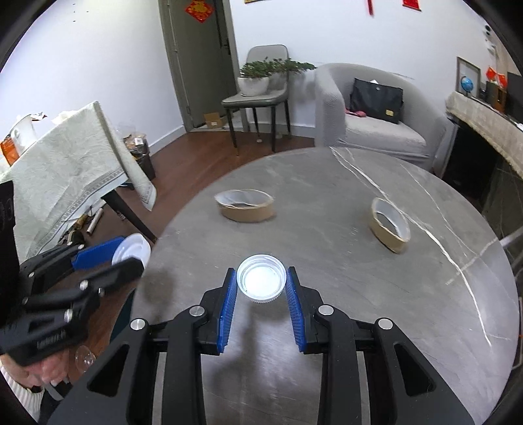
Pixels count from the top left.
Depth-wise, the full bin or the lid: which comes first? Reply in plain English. For the full bin versus the lid, closer to the camera is the lid.
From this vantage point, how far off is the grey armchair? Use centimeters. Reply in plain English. From the viewpoint of this photo, the grey armchair is 86.6 cm away.
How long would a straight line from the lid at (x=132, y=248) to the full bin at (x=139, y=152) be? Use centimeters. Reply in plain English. Measured point to point, the lid and the full bin are 153.4 cm apart.
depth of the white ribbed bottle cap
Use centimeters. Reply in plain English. The white ribbed bottle cap is at a depth of 12.4 cm.
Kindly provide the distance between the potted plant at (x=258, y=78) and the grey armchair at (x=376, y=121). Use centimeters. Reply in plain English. Measured in 3D, the distance from the potted plant to the grey armchair is 77.8 cm.
